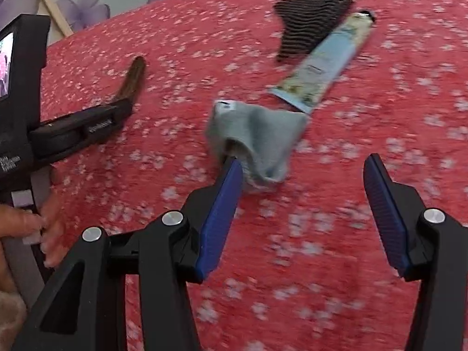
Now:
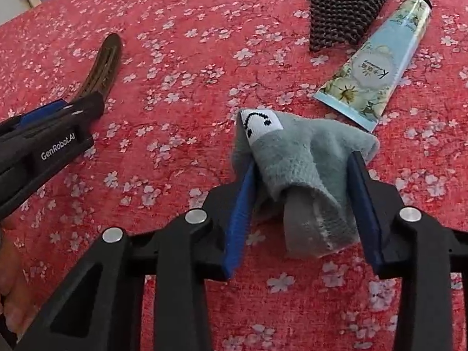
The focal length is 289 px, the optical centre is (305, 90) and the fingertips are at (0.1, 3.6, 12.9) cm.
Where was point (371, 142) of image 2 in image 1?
[296, 118]
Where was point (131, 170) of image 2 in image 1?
[149, 147]
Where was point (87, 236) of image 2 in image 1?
[114, 193]
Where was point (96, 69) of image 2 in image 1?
[127, 83]
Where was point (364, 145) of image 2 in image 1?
[288, 120]
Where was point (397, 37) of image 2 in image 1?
[336, 45]
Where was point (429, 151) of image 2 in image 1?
[350, 126]
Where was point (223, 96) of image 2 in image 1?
[214, 96]
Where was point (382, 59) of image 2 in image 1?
[322, 62]
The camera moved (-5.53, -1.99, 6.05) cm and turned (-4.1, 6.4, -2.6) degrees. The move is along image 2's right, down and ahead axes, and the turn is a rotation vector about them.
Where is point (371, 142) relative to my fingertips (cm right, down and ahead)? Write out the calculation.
Match in image 1: (296, 118)
Lens distortion: small
Corrected for the turn = (296, 118) rotated by (4.1, -6.4, 2.6) degrees = (263, 96)
Shift in x = 263 - 371 = -108 px
Pixels from centre = 263 - 305 = -42 px
Depth = (focal length * move right - pixels from centre * move ahead) / shift = (289 * (-5.53) - (-42) * 6.05) / (-108) = (-1598.17 - (-254.1)) / (-108) = -1344.07 / (-108) = 12.4 cm
Right of the camera: about 3.0 cm
Down from the camera: about 2.3 cm
Offset = (right, down, depth) - fingertips = (3.0, 2.3, 12.4) - (0.1, 3.6, 12.9) = (2.9, -1.3, -0.5) cm
Between the fingers? maybe
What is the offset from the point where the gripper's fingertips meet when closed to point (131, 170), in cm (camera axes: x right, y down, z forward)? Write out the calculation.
Match in image 1: (149, 147)
Lens distortion: too large to triangulate
Depth by eye: about 14.1 cm
Right of the camera: about -10.1 cm
Down from the camera: about 4.6 cm
Offset = (right, down, depth) - fingertips = (-10.1, 4.6, 14.1) - (0.1, 3.6, 12.9) = (-10.2, 1.0, 1.2) cm
Between the fingers? no
